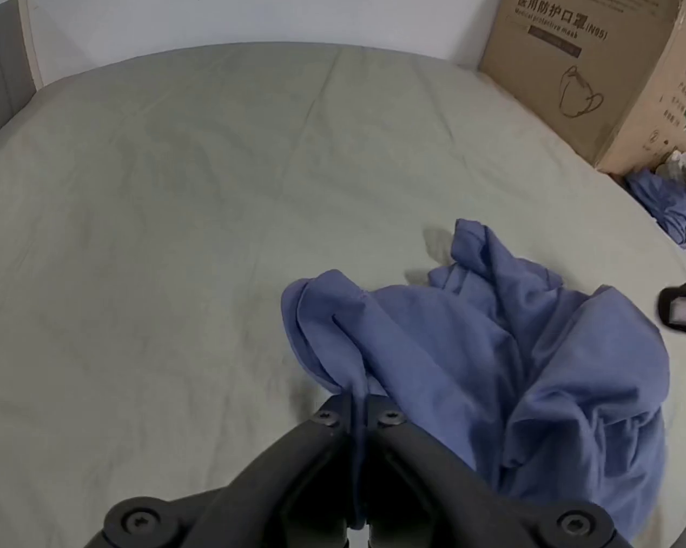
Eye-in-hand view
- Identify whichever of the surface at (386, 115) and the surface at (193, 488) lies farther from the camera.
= surface at (386, 115)
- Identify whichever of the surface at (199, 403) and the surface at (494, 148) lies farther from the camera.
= surface at (494, 148)
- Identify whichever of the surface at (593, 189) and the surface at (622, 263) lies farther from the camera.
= surface at (593, 189)
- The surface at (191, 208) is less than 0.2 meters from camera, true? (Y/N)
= N
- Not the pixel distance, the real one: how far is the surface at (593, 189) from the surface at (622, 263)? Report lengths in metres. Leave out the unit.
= 0.19
